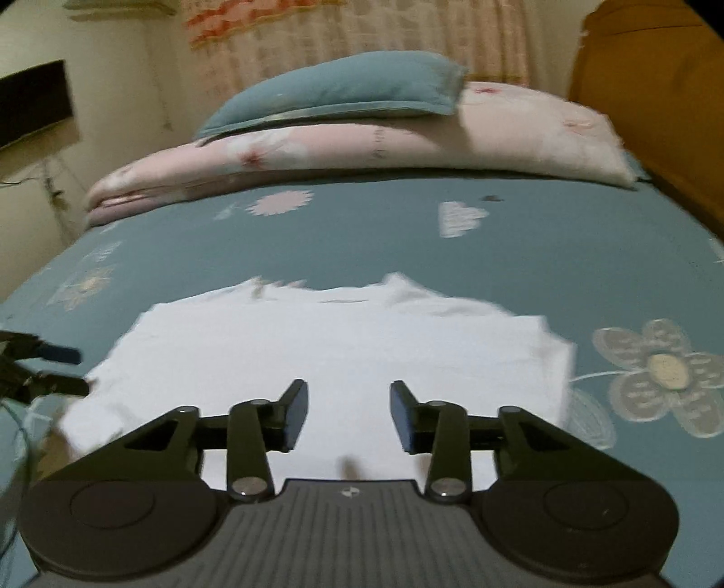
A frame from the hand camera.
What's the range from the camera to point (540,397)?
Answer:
about 8.4 in
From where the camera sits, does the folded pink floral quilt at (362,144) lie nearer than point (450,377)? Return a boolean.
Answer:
false
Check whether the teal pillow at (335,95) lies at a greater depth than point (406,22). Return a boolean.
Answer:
false
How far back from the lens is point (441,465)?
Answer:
about 2.5 in
